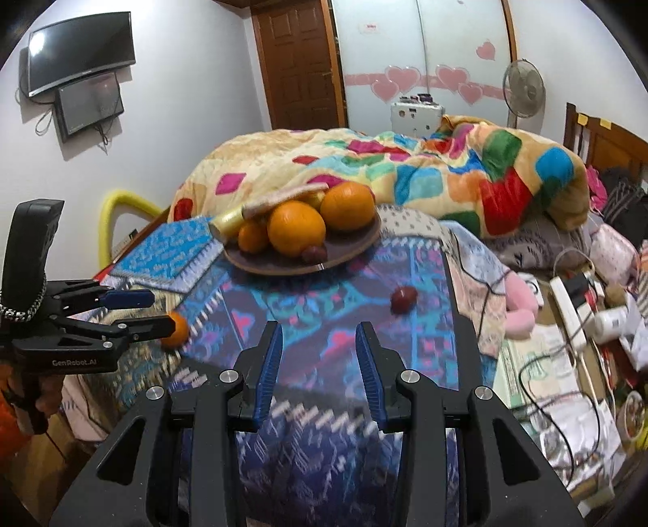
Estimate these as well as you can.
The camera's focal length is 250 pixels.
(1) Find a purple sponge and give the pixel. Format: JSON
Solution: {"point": null}
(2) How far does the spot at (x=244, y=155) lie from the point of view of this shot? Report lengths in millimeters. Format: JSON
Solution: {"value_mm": 751}
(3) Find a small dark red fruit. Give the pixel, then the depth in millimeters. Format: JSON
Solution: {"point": [404, 299], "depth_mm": 198}
